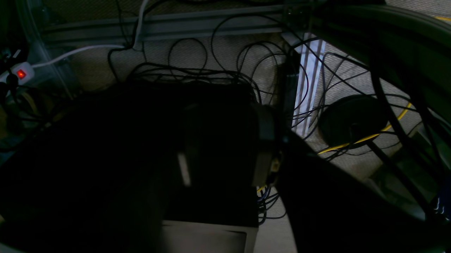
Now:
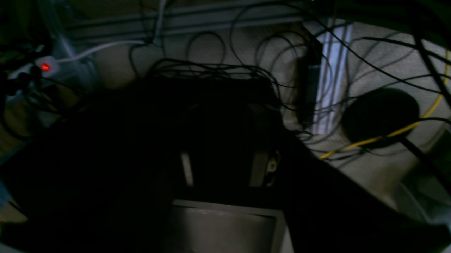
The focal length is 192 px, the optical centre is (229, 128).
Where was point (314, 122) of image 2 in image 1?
[293, 126]
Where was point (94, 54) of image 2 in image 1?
[70, 57]
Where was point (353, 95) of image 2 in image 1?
[328, 101]
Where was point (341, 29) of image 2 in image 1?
[316, 42]
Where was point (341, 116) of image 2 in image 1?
[317, 120]
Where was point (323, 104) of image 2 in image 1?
[301, 110]
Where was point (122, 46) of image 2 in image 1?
[101, 49]
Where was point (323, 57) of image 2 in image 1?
[301, 67]
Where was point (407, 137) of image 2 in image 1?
[374, 140]
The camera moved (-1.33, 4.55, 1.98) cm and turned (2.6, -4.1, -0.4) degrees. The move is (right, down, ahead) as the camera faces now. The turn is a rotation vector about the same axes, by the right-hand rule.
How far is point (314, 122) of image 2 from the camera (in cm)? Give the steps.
Same point in image 1: (293, 126)
Lens distortion: small
Corrected for the turn = (293, 126) rotated by (-2.6, 4.1, 0.4) degrees = (309, 135)
Parallax in y = 135 - 122 = 13 px
Pixels from centre = 135 - 128 = 7 px
Depth = (focal length * move down - pixels from centre * move ahead) / parallax = (192 * 4.55 - 7 * 1.98) / 13 = (873.6 - 13.86) / 13 = 859.74 / 13 = 66.1 cm
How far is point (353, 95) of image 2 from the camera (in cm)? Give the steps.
Same point in image 1: (328, 101)
Lens distortion: small
Corrected for the turn = (328, 101) rotated by (-2.6, 4.1, 0.4) degrees = (346, 110)
Parallax in y = 110 - 95 = 15 px
Pixels from centre = 110 - 128 = -18 px
Depth = (focal length * move down - pixels from centre * move ahead) / parallax = (192 * 4.55 - (-18) * 1.98) / 15 = (873.6 - (-35.64)) / 15 = 909.24 / 15 = 60.6 cm
